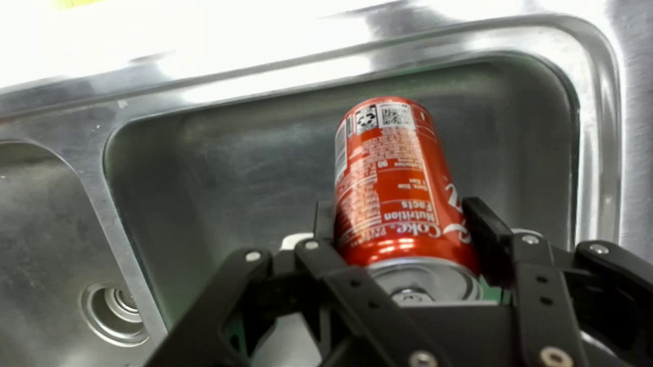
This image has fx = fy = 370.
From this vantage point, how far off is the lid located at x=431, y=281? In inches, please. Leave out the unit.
5.1
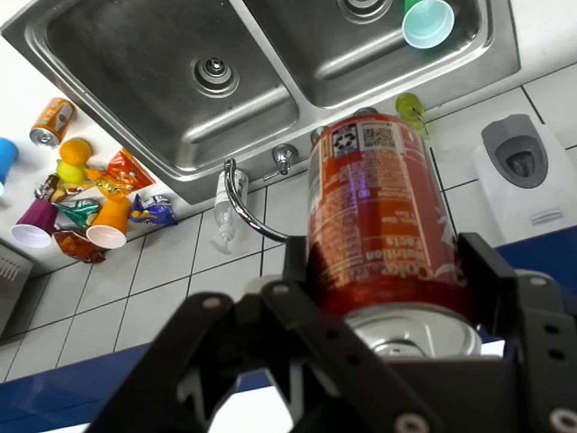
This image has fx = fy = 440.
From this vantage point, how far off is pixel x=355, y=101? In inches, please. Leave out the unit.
36.4
